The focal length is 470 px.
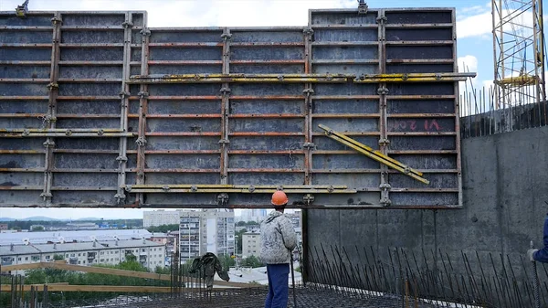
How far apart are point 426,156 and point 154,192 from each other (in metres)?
5.16

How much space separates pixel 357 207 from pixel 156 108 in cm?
428

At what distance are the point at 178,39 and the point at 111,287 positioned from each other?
5575 millimetres

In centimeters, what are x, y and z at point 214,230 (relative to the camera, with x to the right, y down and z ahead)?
(-624, 800, 4947)

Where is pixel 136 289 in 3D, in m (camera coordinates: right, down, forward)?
(-3.02, 2.97, 10.41)

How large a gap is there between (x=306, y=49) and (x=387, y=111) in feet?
6.38

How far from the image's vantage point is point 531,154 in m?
8.07

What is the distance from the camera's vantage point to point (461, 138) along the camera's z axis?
932 cm

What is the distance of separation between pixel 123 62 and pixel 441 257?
735 cm

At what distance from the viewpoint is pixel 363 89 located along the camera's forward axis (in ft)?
29.9

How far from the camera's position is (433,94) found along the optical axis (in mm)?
9047

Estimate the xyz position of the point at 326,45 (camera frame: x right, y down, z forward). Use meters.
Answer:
(1.02, -2.10, 9.17)

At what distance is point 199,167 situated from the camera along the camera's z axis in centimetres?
903

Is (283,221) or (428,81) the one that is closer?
(283,221)

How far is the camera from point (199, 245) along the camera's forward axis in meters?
42.8

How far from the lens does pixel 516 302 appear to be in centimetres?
825

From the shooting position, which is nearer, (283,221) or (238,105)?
(283,221)

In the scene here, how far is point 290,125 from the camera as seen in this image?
9.06 m

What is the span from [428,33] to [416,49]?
0.41 m

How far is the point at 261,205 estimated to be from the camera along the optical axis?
886 centimetres
